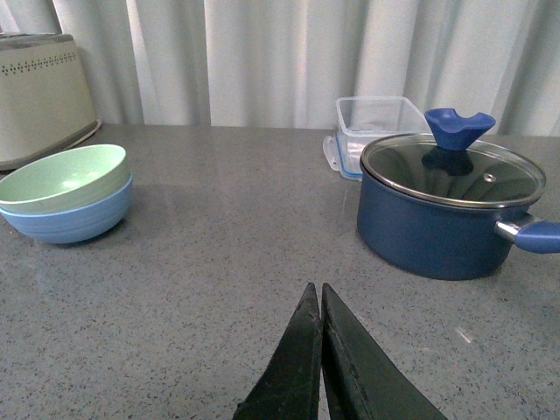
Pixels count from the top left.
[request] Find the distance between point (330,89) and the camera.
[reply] 68.6 centimeters
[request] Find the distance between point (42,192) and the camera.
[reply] 40.6 centimeters
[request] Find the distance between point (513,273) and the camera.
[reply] 33.7 centimeters
